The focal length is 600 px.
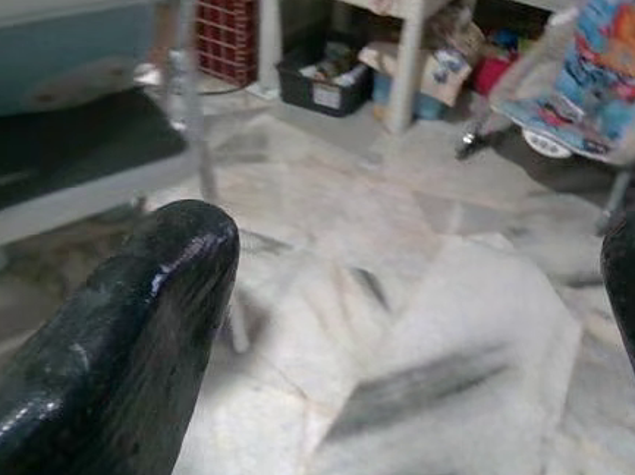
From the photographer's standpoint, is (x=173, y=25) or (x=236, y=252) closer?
(x=236, y=252)

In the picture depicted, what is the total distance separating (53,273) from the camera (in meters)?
1.185

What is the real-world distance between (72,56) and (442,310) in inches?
31.06

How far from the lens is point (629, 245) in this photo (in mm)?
86

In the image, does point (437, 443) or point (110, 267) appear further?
point (437, 443)

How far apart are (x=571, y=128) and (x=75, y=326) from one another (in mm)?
1519

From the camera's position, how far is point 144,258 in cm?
7.7

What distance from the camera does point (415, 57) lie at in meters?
1.541

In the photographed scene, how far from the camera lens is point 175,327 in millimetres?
79

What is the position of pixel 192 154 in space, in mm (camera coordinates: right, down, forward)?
(-172, -115, 829)

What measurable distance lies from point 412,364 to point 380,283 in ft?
0.666

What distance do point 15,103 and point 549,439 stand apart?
0.958 m

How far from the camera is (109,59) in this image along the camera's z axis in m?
0.796

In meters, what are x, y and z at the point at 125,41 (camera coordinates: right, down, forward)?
(-0.248, -0.254, 0.772)

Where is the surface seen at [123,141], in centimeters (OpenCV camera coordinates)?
(-26.1, -13.1, 81.8)

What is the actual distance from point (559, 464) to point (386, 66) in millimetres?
1110

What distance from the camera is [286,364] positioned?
106.1 centimetres

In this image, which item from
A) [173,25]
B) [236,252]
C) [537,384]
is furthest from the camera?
[537,384]

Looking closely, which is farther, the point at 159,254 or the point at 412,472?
the point at 412,472

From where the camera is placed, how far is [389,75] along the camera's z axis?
5.412 ft

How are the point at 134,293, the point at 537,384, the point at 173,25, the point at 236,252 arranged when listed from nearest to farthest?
the point at 134,293 < the point at 236,252 < the point at 173,25 < the point at 537,384

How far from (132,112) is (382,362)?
0.595 meters

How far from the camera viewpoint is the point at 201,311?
9.0 centimetres
